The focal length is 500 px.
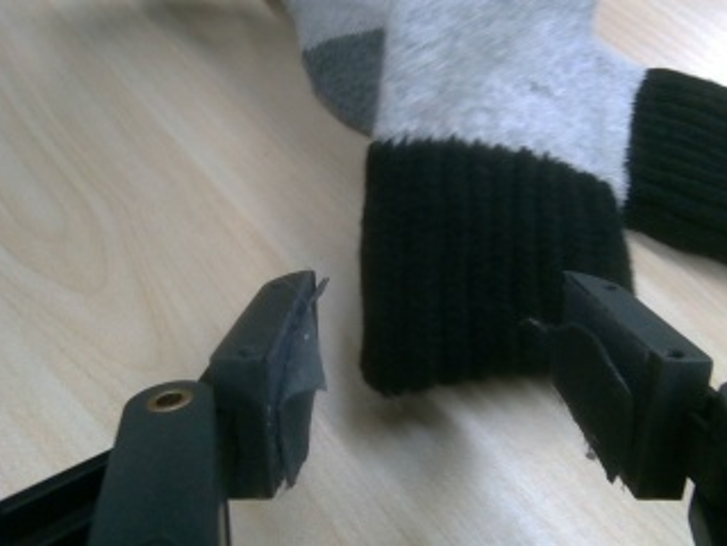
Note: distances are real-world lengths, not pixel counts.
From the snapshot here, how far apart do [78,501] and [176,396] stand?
0.02m

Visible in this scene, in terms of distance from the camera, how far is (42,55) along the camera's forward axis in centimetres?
18.8

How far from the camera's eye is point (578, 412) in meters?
0.09

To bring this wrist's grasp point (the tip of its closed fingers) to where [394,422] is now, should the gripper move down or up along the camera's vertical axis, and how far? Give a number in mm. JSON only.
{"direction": "down", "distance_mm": 35}

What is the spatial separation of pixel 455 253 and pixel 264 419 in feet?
0.23

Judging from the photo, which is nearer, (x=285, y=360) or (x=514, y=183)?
(x=285, y=360)

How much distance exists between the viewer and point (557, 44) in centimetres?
14.9

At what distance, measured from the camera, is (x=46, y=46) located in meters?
0.19

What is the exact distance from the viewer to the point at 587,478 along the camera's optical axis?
0.438ft

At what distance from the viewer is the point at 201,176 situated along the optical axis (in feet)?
0.56

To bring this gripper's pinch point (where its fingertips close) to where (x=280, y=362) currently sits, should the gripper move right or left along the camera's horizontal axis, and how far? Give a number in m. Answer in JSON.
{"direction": "left", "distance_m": 0.028}

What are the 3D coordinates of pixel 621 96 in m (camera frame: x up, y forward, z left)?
(0.073, 0.198, -0.107)

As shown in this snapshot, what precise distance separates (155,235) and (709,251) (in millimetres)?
191

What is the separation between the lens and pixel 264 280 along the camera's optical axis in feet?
0.50

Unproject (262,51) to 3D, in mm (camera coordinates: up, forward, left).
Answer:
(90, 201, 41)

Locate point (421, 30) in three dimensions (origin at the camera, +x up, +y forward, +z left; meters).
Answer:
(0.073, 0.147, -0.017)

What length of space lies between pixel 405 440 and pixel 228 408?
7.7 centimetres

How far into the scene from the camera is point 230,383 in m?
0.07

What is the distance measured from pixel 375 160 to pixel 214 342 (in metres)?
0.07

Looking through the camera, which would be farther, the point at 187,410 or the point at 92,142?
the point at 92,142

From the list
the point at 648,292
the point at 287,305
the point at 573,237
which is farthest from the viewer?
the point at 648,292

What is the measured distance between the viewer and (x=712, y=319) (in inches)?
6.37

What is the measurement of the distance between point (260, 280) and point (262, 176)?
1.59 inches

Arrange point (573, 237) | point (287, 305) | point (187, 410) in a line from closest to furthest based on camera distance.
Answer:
point (187, 410) < point (287, 305) < point (573, 237)

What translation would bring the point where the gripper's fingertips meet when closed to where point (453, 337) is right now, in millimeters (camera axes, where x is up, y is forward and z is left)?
(-10, 10, -7)

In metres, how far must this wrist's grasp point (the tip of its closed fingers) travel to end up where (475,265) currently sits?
0.02
